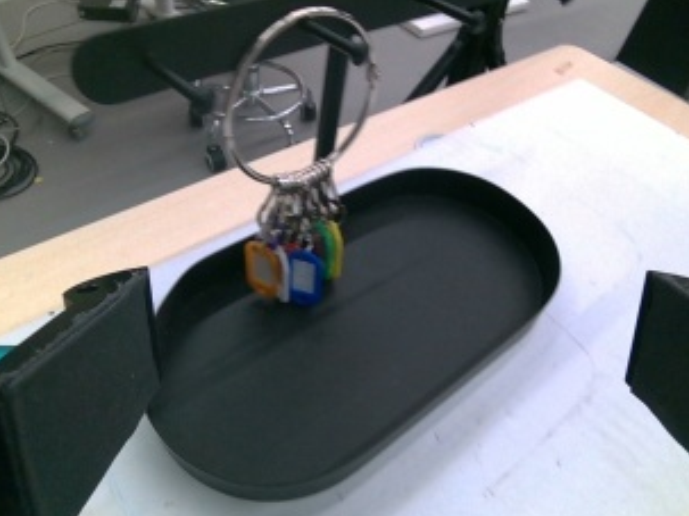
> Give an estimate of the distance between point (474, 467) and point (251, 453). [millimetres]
123 millimetres
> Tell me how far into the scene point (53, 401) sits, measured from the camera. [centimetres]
Roughly 6.0 centimetres from the viewpoint.
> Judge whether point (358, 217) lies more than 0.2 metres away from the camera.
yes
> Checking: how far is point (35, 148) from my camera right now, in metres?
1.350 metres.
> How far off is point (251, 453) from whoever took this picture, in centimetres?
Roughly 26.0 centimetres.
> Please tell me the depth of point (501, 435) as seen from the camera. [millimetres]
It's about 287 millimetres away.
